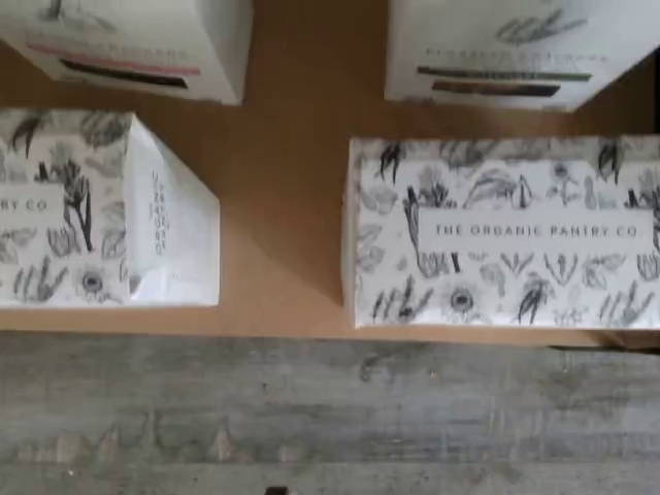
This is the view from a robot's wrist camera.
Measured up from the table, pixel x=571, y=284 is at 25.9 cm.
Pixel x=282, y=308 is 7.1 cm above the table.
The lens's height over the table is 46.2 cm.
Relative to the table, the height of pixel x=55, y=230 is 25.8 cm.
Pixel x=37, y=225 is 25.8 cm above the table.
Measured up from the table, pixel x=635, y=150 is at 26.1 cm.
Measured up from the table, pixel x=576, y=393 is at 0.0 cm.
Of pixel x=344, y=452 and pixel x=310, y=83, pixel x=310, y=83 is higher.
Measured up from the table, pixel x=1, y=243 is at 25.6 cm.
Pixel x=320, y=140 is 7.8 cm above the table.
